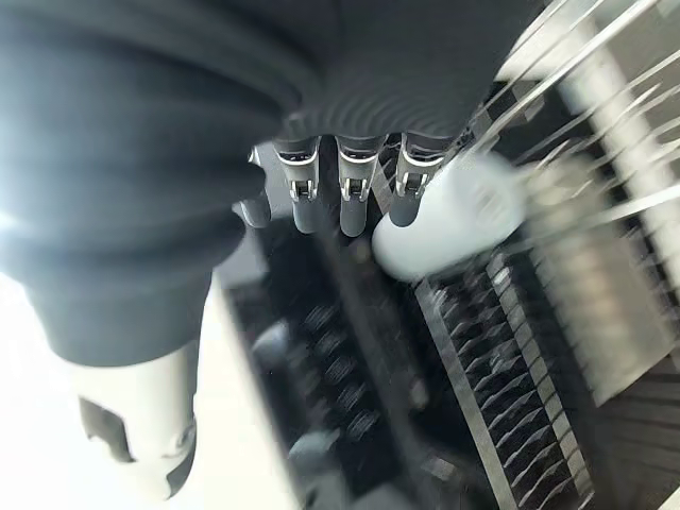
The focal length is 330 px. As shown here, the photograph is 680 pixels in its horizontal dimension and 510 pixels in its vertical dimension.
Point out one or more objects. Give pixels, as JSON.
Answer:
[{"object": "pale cup", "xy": [458, 213]}]

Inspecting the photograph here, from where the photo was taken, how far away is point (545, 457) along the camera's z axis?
385mm

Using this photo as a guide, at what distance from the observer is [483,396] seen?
38.1 centimetres

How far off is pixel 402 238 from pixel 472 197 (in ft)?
0.240

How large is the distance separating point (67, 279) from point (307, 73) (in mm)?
50

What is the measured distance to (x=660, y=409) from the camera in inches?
17.03

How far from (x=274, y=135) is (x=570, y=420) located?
49.2 cm

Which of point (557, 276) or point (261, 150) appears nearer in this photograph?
point (261, 150)

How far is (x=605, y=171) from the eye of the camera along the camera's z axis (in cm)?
45.3

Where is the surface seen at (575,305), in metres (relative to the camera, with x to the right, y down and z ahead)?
(0.314, 0.039, 0.418)

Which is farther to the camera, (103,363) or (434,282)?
(434,282)

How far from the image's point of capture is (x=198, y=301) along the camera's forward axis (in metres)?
0.066

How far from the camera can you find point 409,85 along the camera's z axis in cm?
6.7

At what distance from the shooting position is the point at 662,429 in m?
0.431

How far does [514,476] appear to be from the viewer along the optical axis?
0.372m

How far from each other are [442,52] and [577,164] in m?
0.502

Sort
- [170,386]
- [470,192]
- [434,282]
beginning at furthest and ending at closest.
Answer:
[434,282], [470,192], [170,386]

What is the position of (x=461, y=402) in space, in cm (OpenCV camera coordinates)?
(15.2, 13.9, 36.7)
